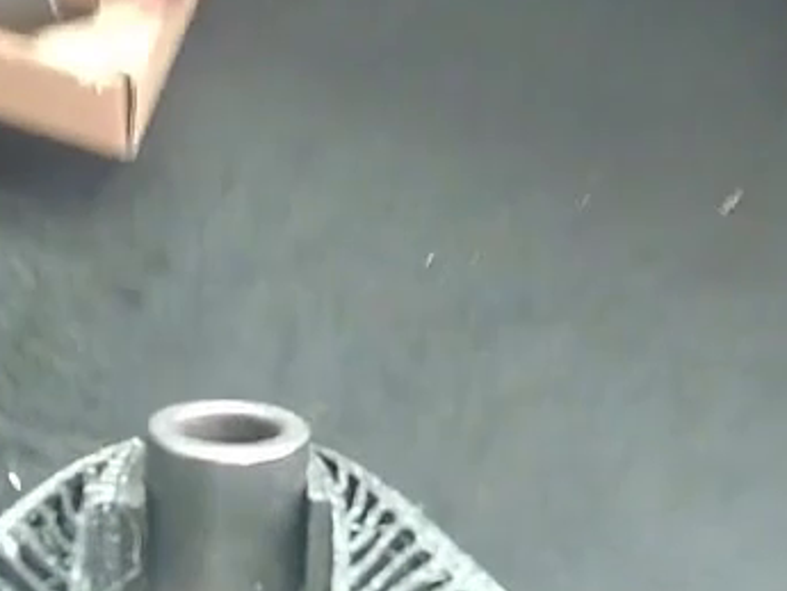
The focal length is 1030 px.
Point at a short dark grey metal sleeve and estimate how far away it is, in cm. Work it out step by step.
Pixel: (224, 567)
Endpoints: (144, 572), (304, 575)
Apparent span = sqrt((304 - 144)^2 + (575 - 572)^2) = 160 px
Actual span ≈ 1.8 cm
Distance from the camera = focal length * actual span / apparent span = 1030 * 1.8 / 160 = 11.6 cm
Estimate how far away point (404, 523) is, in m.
0.11
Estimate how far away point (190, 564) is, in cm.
11.3
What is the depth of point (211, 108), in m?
0.27
